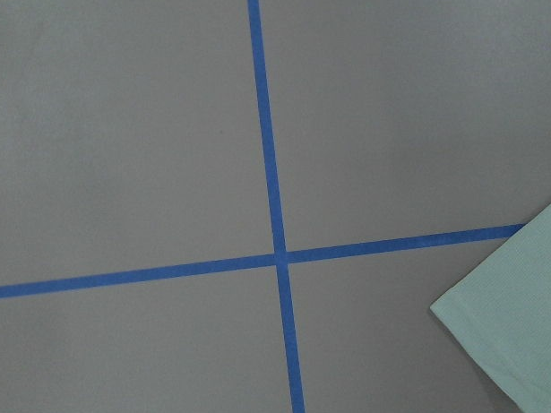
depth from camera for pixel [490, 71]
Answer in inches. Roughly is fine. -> ~14 inches
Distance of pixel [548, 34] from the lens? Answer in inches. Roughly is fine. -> ~14 inches
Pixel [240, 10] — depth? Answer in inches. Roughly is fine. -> ~15 inches
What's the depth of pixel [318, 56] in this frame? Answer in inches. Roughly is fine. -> ~14 inches
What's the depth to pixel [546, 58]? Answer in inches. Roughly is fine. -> ~14 inches
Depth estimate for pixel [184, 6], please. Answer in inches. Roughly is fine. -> ~15 inches
